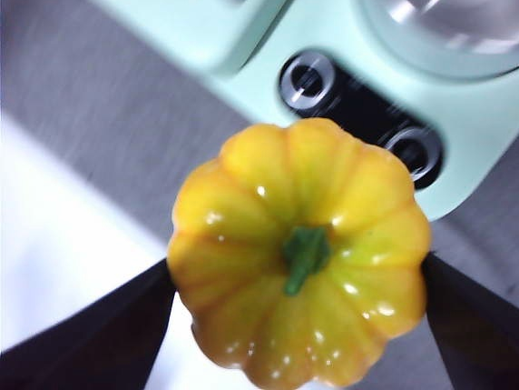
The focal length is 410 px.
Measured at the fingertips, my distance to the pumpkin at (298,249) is 2.5 centimeters.
